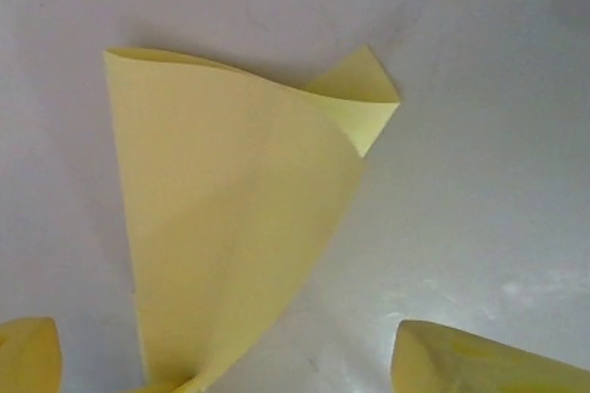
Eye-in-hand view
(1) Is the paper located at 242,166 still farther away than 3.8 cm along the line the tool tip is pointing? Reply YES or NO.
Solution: YES.
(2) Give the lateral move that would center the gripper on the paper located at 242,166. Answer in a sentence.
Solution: I'd say 0.4 cm right.
